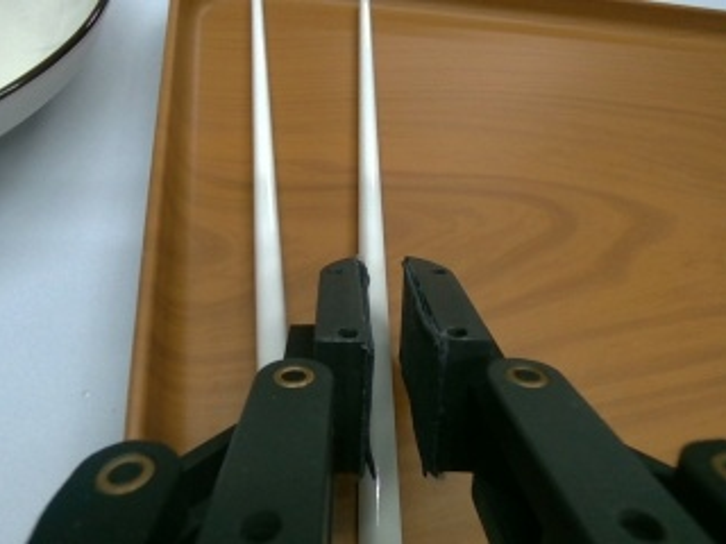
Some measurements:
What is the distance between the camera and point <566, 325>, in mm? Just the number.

132

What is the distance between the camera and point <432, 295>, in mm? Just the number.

84

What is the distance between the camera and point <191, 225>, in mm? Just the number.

123

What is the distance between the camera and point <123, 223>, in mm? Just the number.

122

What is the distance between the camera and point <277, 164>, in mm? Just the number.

141

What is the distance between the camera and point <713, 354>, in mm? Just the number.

138

